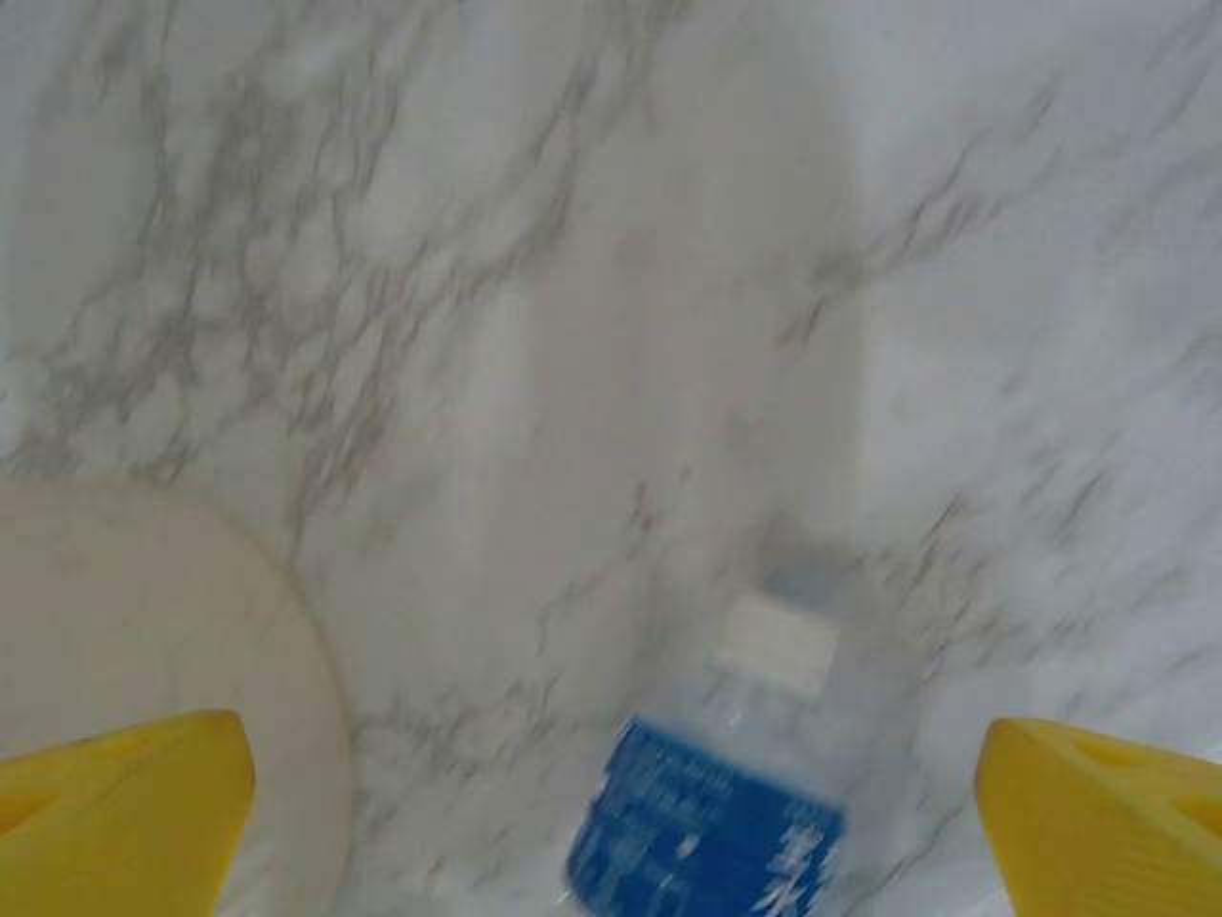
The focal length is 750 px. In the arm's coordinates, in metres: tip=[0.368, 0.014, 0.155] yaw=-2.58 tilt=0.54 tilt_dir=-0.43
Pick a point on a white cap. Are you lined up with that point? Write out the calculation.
White cap: pixel (778, 640)
Where the gripper would land: (763, 592)
Offset right in the image: about 0.004 m
Offset up in the image: about -0.016 m
Image right, in the arm's axes = (cos(yaw), sin(yaw)) = (cos(-2.58), sin(-2.58)) = (-0.846, -0.533)
Image up, in the arm's axes = (-sin(yaw), cos(yaw)) = (0.533, -0.846)
Move = offset right * image right + offset up * image up = 0.004 * (-0.846, -0.533) + (-0.016) * (0.533, -0.846) = (-0.012, 0.011) m
Goal = tip + move = (0.368, 0.014) + (-0.012, 0.011) = (0.356, 0.025) m
Length of the move = sqrt((-0.012)^2 + 0.011^2) = 0.016 m
Lined up (within 0.02 m)? 0.016 < 0.02, so yes
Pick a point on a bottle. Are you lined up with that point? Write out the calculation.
Bottle: pixel (753, 788)
Where the gripper would land: (763, 592)
Offset right in the image: about 0.004 m
Offset up in the image: about -0.038 m
Image right, in the arm's axes = (cos(yaw), sin(yaw)) = (cos(-2.58), sin(-2.58)) = (-0.846, -0.533)
Image up, in the arm's axes = (-sin(yaw), cos(yaw)) = (0.533, -0.846)
Move = offset right * image right + offset up * image up = 0.004 * (-0.846, -0.533) + (-0.038) * (0.533, -0.846) = (-0.024, 0.030) m
Goal = tip + move = (0.368, 0.014) + (-0.024, 0.030) = (0.344, 0.044) m
Length of the move = sqrt((-0.024)^2 + 0.030^2) = 0.038 m
Lined up (within 0.02 m)? 0.038 >= 0.02, so no
